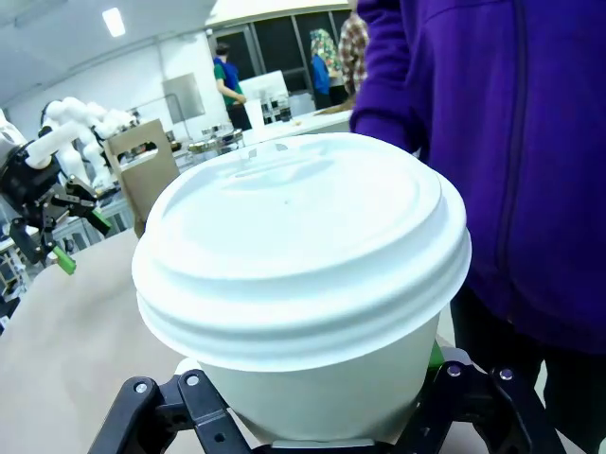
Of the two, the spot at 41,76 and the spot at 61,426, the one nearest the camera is the spot at 61,426.
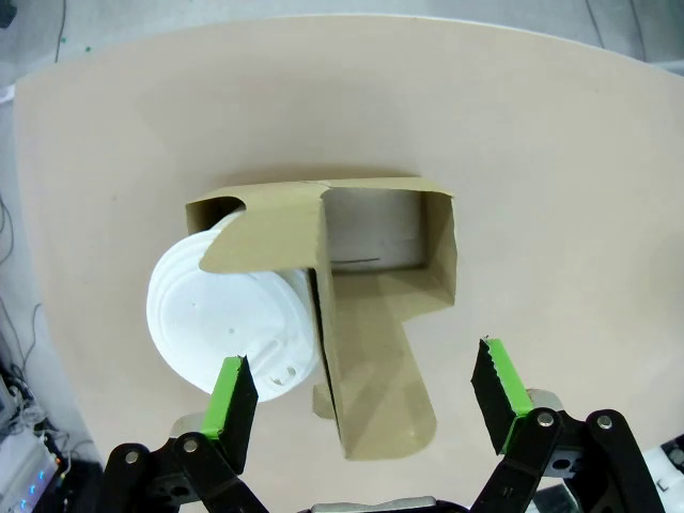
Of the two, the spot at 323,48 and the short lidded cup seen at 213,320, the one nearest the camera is the short lidded cup seen at 213,320.
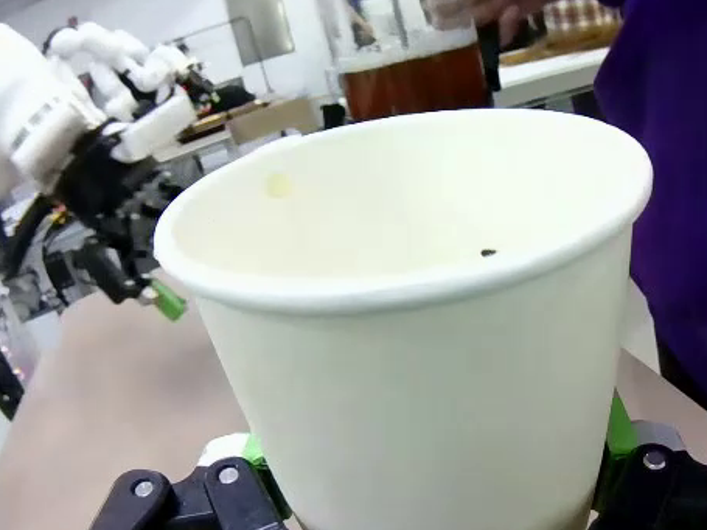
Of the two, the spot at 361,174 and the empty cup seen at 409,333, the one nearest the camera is the empty cup seen at 409,333.
